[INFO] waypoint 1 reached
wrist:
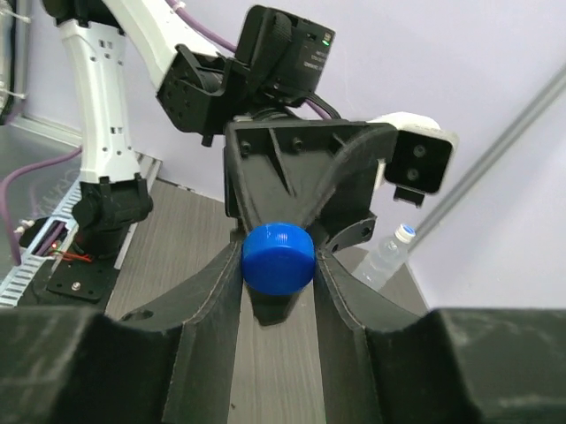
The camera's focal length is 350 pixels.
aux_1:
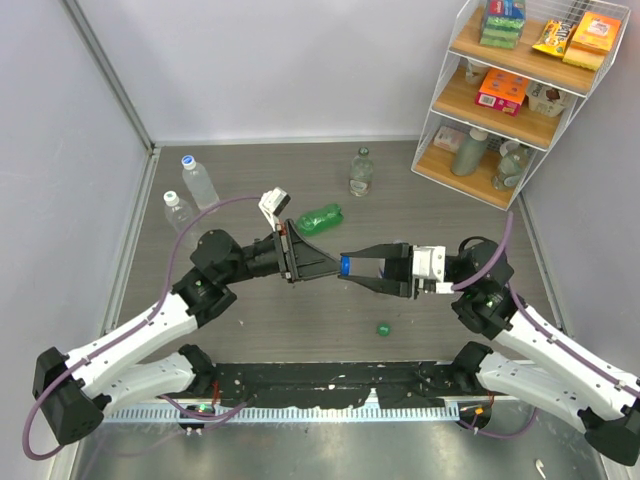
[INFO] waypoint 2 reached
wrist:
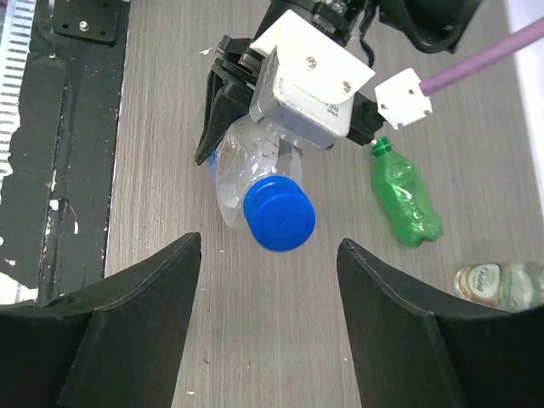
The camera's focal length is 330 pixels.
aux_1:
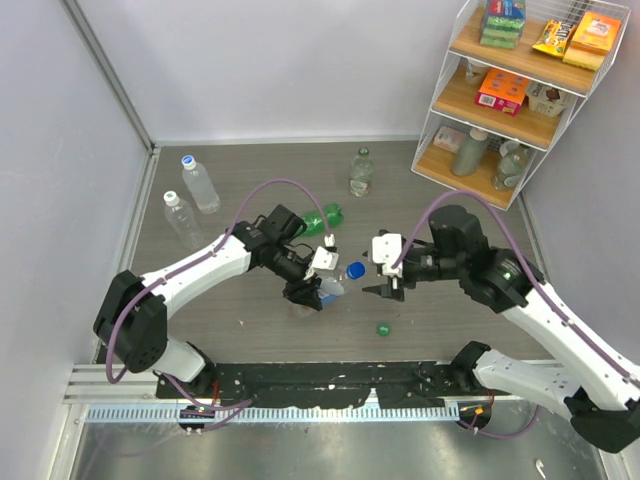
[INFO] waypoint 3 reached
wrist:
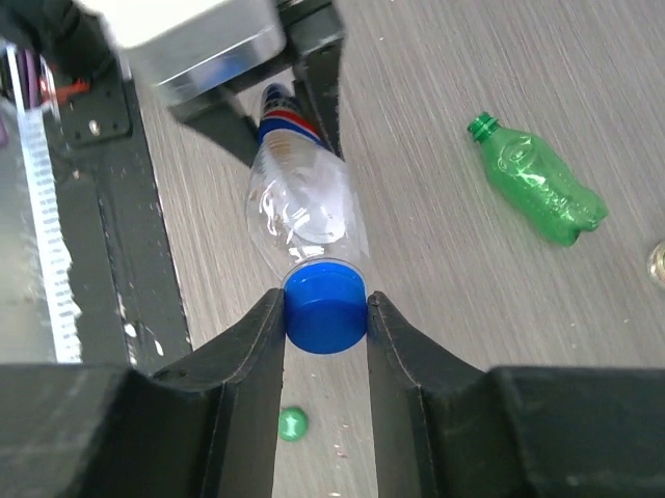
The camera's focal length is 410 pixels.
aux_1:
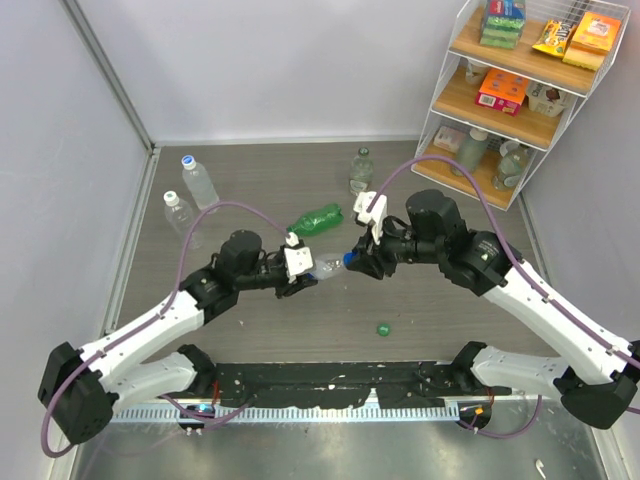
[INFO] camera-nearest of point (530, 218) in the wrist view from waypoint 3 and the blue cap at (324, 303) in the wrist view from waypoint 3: The blue cap at (324, 303) in the wrist view from waypoint 3
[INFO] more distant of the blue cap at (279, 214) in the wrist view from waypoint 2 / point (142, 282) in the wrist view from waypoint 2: The blue cap at (279, 214) in the wrist view from waypoint 2
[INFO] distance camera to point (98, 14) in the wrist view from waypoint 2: 41 cm
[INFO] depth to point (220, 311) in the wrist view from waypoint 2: 39 cm
